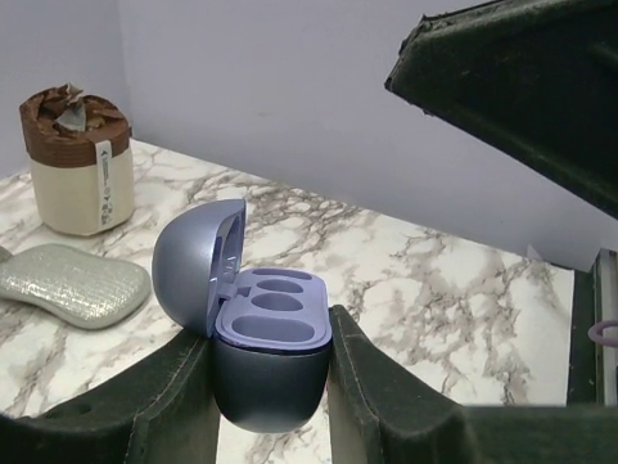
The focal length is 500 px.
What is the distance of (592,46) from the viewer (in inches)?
3.76

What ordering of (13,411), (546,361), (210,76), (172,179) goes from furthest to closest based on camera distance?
(210,76) → (172,179) → (546,361) → (13,411)

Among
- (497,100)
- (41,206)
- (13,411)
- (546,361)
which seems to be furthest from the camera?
(41,206)

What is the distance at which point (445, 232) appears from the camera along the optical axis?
0.70 m

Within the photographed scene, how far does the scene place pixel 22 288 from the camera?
1.496 ft

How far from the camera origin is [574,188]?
0.10 metres

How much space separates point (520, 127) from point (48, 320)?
456 millimetres

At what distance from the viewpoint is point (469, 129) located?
108 millimetres

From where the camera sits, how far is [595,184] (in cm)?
10.5

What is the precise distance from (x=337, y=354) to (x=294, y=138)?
0.65 meters

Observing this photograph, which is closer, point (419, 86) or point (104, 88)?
point (419, 86)

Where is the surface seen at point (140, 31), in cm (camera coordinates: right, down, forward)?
(-25.7, -30.5, 77.2)

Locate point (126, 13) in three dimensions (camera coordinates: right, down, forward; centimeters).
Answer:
(-27.7, -33.1, 76.7)

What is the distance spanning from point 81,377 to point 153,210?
27.5 centimetres

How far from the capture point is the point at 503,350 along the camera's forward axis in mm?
473

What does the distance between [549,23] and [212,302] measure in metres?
0.09

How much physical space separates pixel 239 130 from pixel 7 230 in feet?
1.16

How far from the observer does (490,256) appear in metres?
0.61

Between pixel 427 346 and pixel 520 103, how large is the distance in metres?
0.39

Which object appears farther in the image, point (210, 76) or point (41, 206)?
point (210, 76)

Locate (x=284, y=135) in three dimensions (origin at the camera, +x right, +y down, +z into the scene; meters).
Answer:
(-0.036, -0.140, 0.742)

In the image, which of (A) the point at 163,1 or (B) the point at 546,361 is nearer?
(B) the point at 546,361

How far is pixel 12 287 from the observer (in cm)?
45.7
